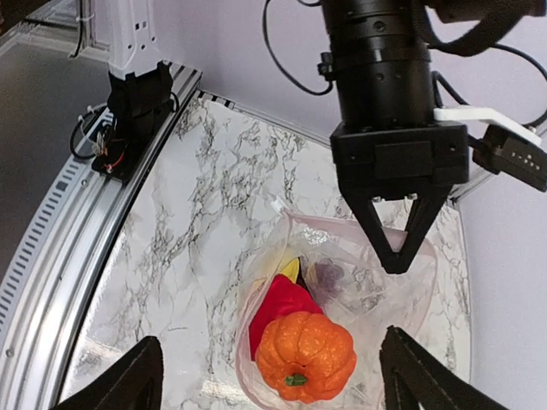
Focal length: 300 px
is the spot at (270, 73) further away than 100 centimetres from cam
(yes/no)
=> no
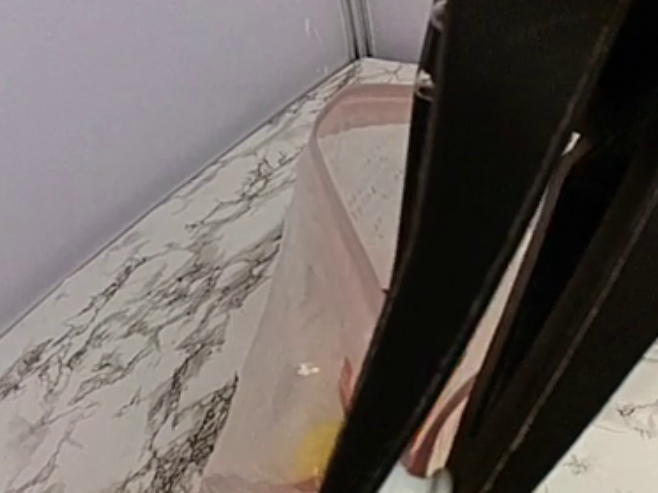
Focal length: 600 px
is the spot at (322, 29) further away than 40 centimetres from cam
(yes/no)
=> yes
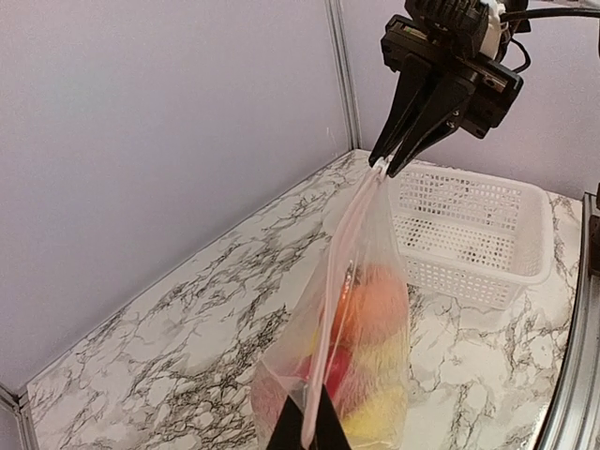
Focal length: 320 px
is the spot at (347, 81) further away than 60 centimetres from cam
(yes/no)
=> yes
